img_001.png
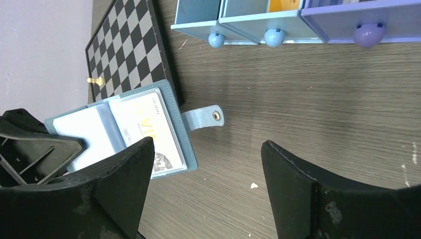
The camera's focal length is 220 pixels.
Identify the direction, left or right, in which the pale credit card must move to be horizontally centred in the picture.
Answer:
right
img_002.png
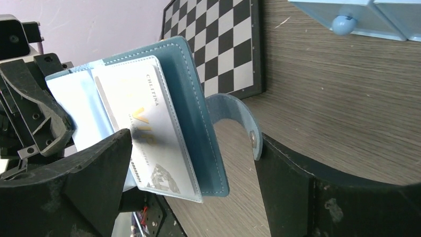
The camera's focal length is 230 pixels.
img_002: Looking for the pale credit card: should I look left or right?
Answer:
left
